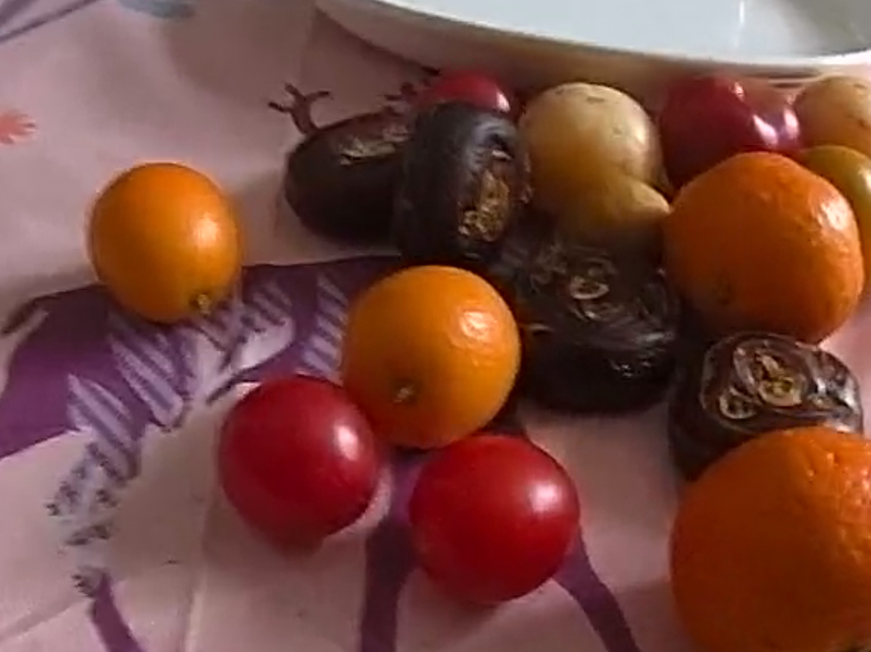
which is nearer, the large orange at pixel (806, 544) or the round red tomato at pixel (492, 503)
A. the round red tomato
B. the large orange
B
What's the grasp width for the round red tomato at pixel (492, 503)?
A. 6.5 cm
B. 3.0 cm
B
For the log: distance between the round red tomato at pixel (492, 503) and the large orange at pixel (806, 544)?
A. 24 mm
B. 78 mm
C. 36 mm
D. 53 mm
D
